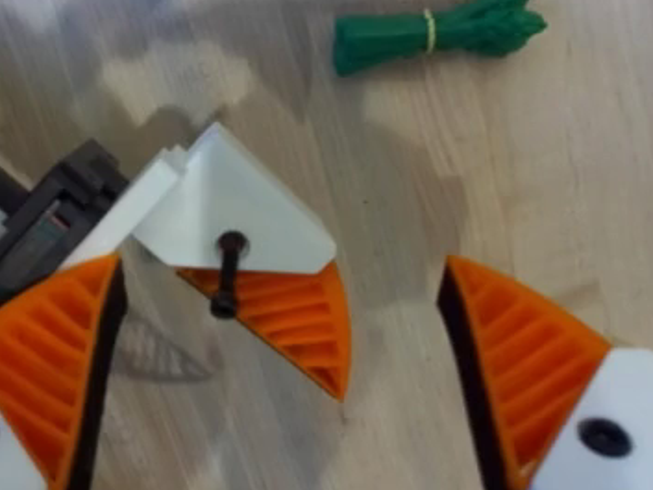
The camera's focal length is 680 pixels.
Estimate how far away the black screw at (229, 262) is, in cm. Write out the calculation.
Real span: about 2.7 cm
Endpoints: (223, 319), (233, 232)
Span in pixels = sqrt((233 - 223)^2 + (319 - 232)^2) = 88 px
Distance from the camera = focal length * real span / span in pixels = 680 * 2.7 / 88 = 20.9 cm
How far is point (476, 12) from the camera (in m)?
0.331
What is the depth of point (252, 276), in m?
0.220
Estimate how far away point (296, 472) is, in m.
0.445
